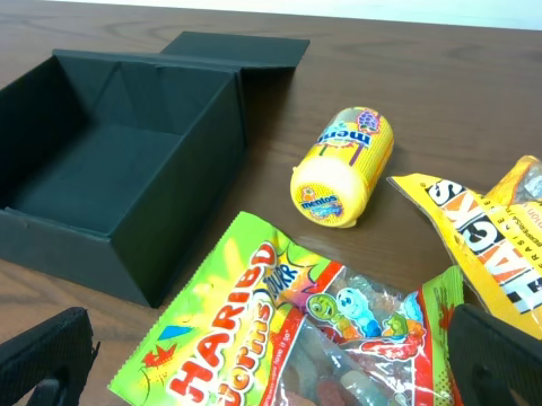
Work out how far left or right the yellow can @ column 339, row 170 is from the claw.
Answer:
Roughly 5.0 cm right.
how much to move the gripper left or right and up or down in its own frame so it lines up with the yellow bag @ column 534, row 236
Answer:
Go 14.8 cm right and 2.9 cm down.
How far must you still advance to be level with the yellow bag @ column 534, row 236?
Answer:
10.2 cm ahead.
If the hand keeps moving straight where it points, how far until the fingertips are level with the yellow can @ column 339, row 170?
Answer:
16.4 cm from the fingertips.
